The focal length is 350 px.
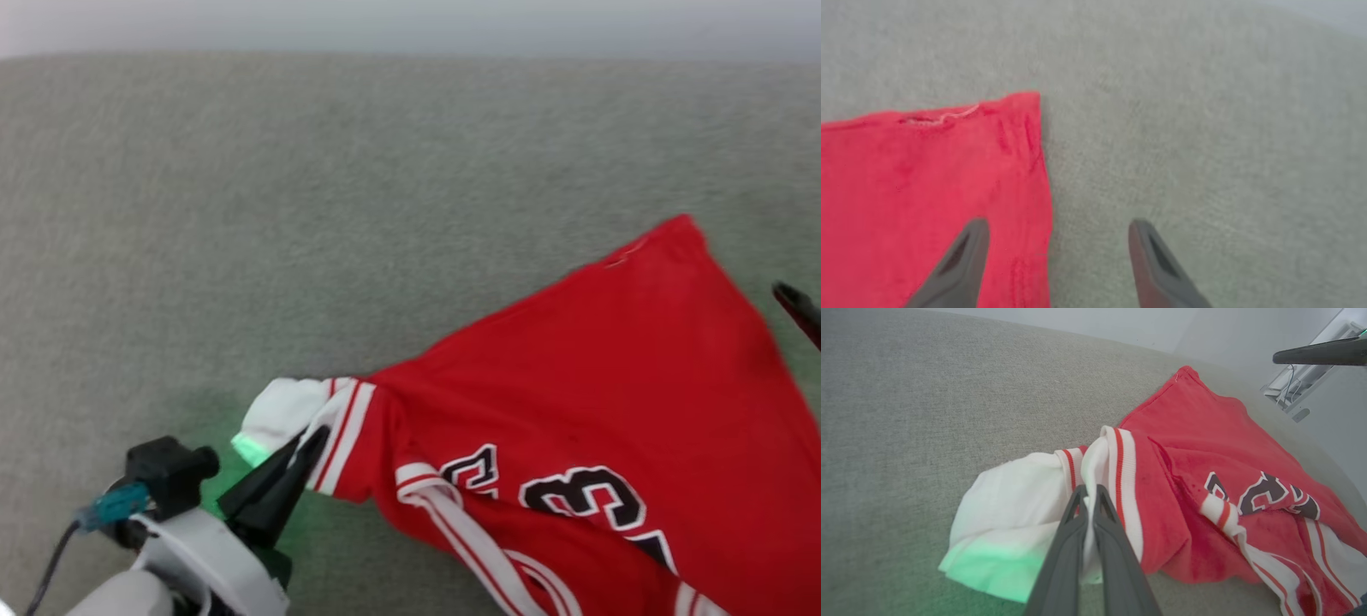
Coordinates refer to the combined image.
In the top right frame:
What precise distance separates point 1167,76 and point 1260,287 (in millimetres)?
133

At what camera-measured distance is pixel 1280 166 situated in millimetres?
220

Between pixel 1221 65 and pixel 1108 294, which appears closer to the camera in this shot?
pixel 1108 294

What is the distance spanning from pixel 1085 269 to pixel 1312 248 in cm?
12.6

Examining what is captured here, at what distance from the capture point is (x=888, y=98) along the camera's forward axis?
206mm

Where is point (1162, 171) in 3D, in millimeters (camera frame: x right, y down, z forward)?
(39, 10, 208)

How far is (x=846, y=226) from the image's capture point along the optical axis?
0.177 meters

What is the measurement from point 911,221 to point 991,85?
3.66 inches

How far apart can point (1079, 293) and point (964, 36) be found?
0.579 ft

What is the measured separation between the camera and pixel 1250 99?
0.774ft

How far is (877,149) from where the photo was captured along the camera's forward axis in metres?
0.198

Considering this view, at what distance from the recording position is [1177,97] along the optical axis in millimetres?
229

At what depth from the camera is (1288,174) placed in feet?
0.718

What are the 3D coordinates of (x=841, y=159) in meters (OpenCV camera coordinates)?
(-0.149, 0.003, 0.192)

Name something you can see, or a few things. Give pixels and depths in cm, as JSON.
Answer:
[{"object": "garment", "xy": [845, 197], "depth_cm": 18.3}]

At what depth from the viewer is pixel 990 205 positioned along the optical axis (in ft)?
0.621
